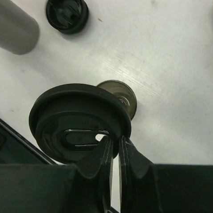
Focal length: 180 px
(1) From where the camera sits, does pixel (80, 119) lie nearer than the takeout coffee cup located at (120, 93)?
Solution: Yes.
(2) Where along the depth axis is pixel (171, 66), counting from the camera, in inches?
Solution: 14.7 inches.
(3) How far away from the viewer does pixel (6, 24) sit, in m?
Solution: 0.358 metres.
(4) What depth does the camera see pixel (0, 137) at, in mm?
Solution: 458 millimetres.
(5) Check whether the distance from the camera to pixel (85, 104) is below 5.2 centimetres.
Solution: No.
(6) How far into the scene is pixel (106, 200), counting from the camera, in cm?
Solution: 7.9 centimetres.
